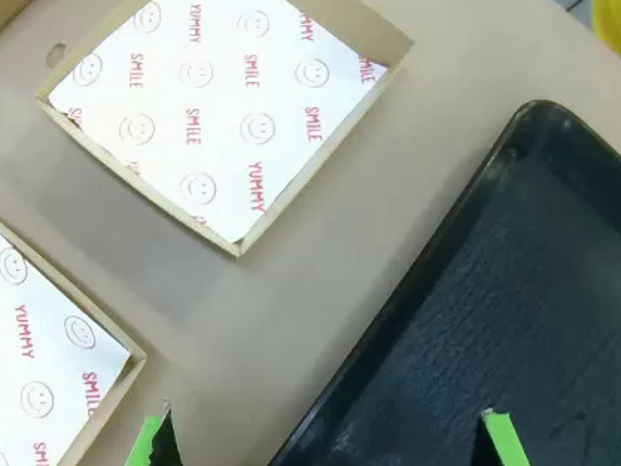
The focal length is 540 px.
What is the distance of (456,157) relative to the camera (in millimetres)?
286

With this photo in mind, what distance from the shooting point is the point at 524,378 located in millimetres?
256

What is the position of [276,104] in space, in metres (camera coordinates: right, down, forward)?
(-0.018, -0.068, 0.279)

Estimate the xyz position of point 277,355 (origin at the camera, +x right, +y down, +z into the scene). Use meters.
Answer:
(-0.015, 0.057, 0.249)

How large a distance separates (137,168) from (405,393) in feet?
0.56

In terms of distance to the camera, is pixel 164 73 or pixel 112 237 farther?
pixel 164 73

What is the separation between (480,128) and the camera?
29.2 centimetres

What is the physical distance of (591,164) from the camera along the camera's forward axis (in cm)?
27.9

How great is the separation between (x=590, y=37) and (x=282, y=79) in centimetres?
22.0

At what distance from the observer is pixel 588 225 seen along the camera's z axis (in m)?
0.28

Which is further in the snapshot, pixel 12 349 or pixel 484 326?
pixel 484 326

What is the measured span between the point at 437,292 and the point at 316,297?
0.06 m

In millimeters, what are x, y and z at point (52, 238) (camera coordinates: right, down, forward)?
(-128, 1, 249)

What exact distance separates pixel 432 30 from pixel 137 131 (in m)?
0.18

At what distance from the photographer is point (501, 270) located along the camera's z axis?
0.880 feet

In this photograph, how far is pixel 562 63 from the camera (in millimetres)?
315

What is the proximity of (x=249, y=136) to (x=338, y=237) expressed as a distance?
0.227 ft

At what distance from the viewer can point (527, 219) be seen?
278 millimetres

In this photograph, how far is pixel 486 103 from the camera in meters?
0.30

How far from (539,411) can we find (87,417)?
0.23m

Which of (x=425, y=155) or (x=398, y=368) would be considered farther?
(x=425, y=155)
